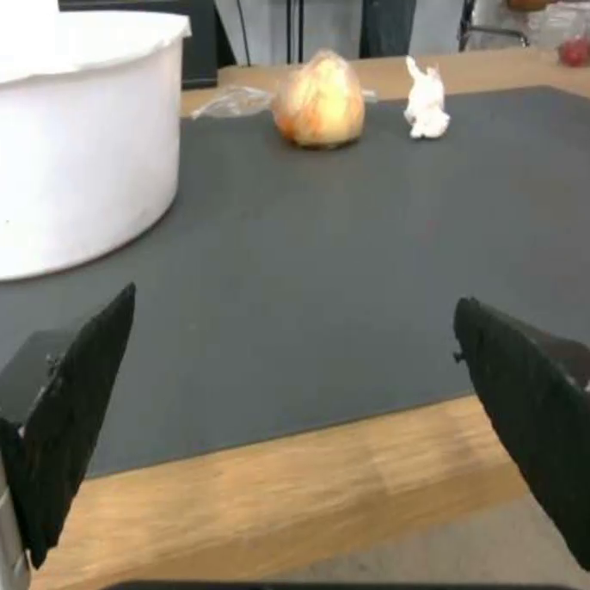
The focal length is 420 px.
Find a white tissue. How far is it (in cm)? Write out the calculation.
Position in the image: (426, 114)
Opposite edges: (408, 97), (444, 97)
Size in pixels = 444 − 408 = 36 px
Real size ≈ 3.2 cm
Depth = focal length × real size / size in pixels = 420 × 3.2 / 36 = 37.3 cm
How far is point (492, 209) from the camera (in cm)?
29.8
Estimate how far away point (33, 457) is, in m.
0.08
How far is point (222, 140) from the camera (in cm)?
41.4
